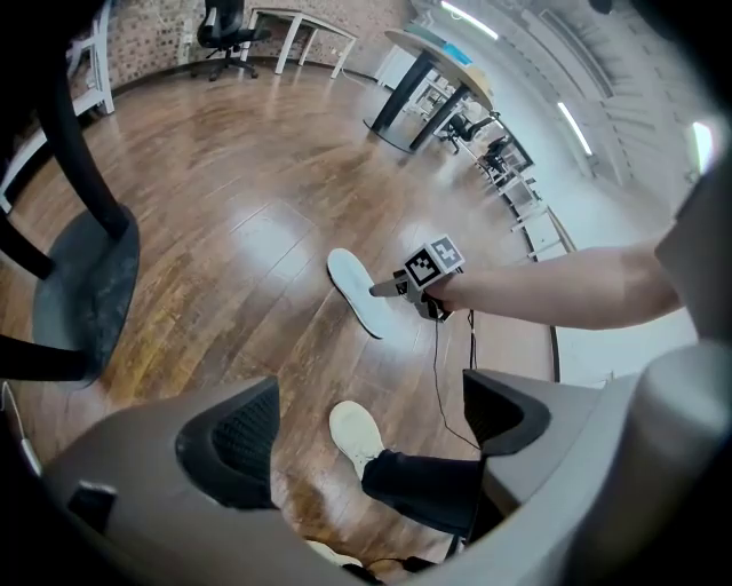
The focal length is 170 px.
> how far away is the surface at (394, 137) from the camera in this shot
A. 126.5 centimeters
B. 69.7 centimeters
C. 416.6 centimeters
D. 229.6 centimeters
A
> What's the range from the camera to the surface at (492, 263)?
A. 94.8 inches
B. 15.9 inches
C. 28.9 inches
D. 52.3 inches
D
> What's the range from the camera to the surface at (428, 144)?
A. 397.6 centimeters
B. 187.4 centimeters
B
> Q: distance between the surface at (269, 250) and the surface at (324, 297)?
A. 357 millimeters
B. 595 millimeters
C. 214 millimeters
C
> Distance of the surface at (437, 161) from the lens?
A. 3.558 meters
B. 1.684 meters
B
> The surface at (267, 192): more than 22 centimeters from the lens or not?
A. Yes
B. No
A
